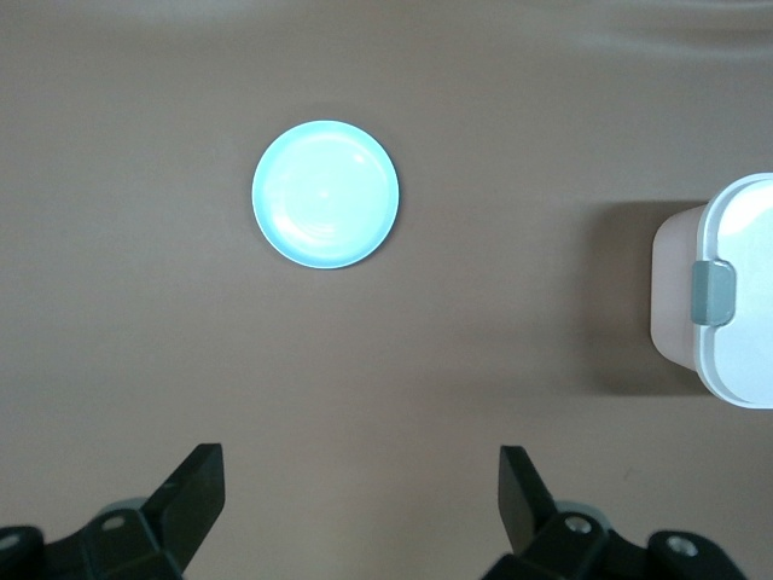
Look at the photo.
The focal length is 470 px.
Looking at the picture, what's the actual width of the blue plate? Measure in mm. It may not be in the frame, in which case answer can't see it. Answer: 187 mm
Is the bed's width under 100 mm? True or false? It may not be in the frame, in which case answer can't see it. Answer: can't see it
